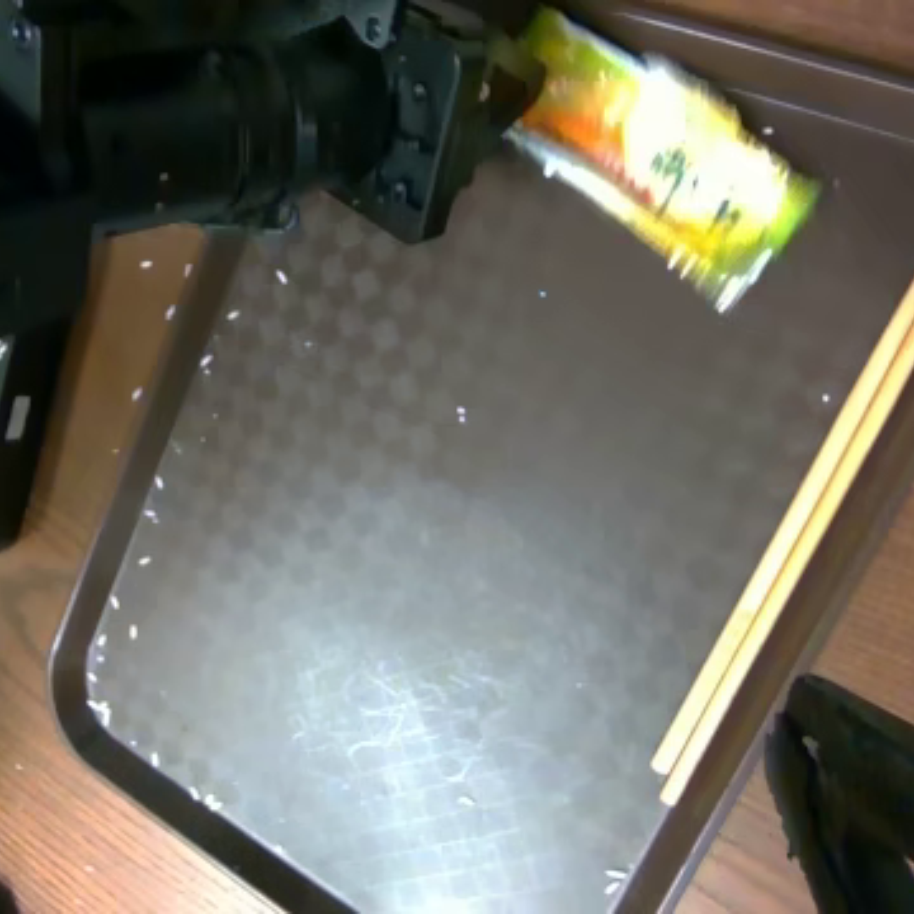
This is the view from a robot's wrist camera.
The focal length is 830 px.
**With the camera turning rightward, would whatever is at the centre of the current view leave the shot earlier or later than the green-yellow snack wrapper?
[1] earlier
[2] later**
1

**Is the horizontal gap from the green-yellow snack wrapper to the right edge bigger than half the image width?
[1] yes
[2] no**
2

